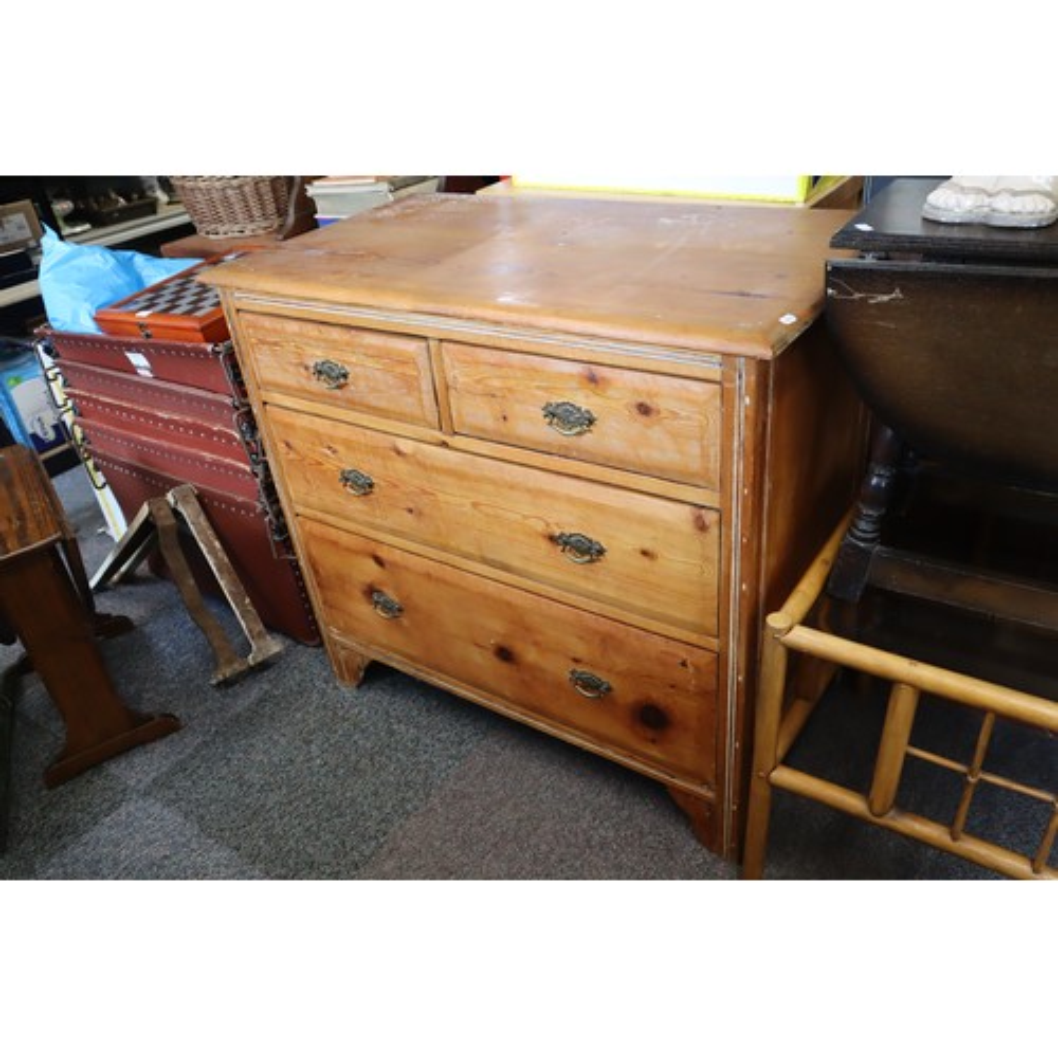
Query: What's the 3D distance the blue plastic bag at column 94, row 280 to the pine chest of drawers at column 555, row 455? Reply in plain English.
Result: ~1.35 m
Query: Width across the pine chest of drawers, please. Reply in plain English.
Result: Something like 0.99 m.
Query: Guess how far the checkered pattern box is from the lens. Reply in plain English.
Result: I'd estimate 2.62 m.
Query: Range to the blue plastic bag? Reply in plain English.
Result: Approximately 2.87 m.
